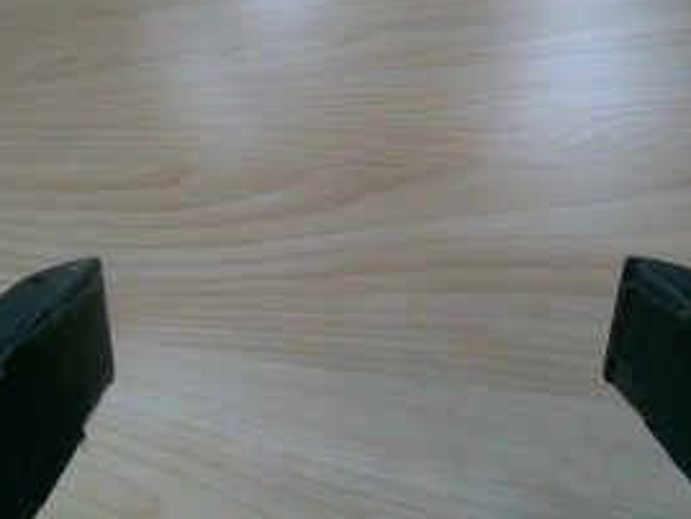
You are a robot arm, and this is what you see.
Input: Camera-to-pixel (430,276) range?
Output: The depth is 179 millimetres.
Input: dist pixel (656,222) to pixel (348,450)?
Output: About 116 millimetres, straight-line.
Input: Can you tell me which is farther away, pixel (219,129) or pixel (396,432)?
Output: Looks like pixel (219,129).
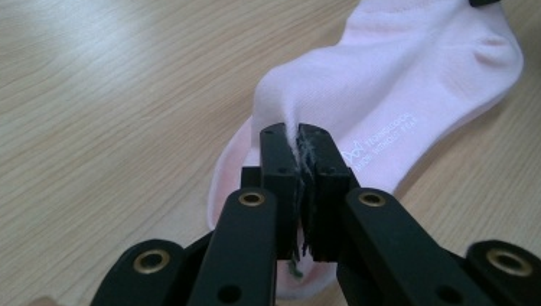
Input: Camera-to-pixel (336,106) range?
Output: The depth is 124 millimetres.
Input: dist pixel (32,286) to pixel (397,205)?
Output: About 133 millimetres, straight-line.
Input: Can you tell me which is farther away, pixel (32,286) or pixel (136,70)?
Output: Looks like pixel (136,70).
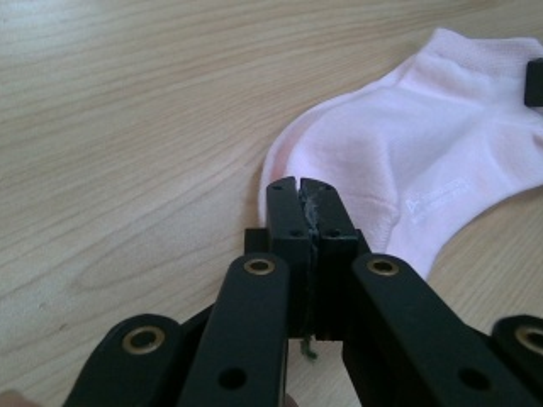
Input: Camera-to-pixel (226,297) range?
Output: The depth is 64 millimetres.
Input: dist pixel (306,385) to pixel (226,297)?
Output: About 62 millimetres, straight-line.
Input: Can you tell me which is farther away, pixel (306,385) or pixel (452,138)?
Output: Looks like pixel (452,138).
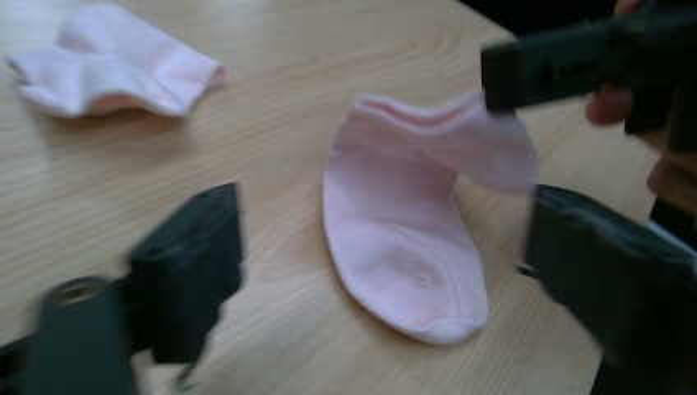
Input: Camera-to-pixel (107,313) range?
Output: The depth is 60 millimetres.
Input: dist pixel (107,313) to pixel (408,338)?
Output: About 117 millimetres, straight-line.
